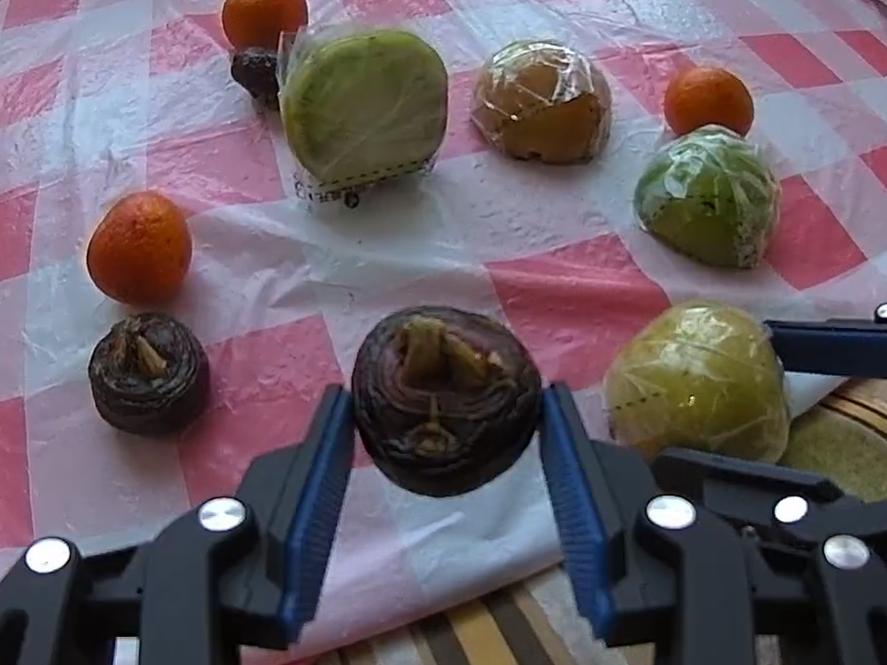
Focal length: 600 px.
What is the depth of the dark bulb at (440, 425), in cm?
11.9
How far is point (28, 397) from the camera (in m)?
0.169
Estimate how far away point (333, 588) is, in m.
0.143
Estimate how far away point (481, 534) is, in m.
0.155
